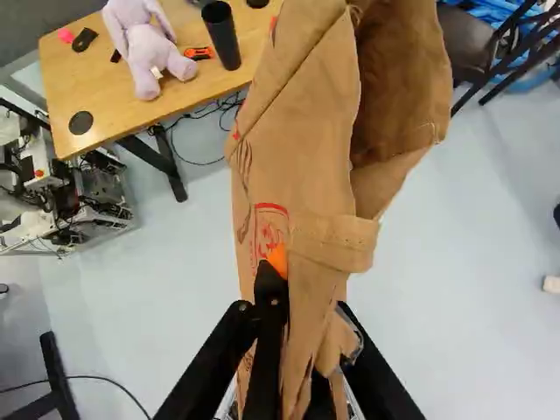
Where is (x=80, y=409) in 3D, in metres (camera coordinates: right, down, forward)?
(-1.234, 1.134, 1.178)

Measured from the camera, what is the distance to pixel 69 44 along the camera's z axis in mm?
774

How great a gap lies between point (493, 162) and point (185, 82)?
1.881 m

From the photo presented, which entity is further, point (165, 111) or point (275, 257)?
point (165, 111)

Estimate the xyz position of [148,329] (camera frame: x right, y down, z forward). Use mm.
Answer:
(-835, 661, 1254)

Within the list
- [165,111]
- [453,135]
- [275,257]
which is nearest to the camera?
[275,257]

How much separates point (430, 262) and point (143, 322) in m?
1.791

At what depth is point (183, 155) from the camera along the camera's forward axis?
1.411 meters

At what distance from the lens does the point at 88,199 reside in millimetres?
1005

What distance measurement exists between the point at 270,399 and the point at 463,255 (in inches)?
64.78

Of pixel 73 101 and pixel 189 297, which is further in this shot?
pixel 189 297

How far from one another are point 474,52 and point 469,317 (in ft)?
4.696

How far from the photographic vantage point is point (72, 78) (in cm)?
75.1

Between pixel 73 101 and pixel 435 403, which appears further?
pixel 435 403

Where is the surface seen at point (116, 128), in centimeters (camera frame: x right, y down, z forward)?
(-58.6, -31.7, 71.1)

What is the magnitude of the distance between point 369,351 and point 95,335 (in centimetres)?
178.7

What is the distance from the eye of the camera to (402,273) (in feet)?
4.197

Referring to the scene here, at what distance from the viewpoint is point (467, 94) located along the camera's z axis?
114.3 cm

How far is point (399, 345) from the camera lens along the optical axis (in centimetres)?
121.1

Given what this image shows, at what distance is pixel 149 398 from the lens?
1.188 meters

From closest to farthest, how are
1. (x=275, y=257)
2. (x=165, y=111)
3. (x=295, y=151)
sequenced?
1. (x=295, y=151)
2. (x=275, y=257)
3. (x=165, y=111)

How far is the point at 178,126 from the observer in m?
1.441

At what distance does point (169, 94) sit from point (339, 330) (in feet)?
3.011
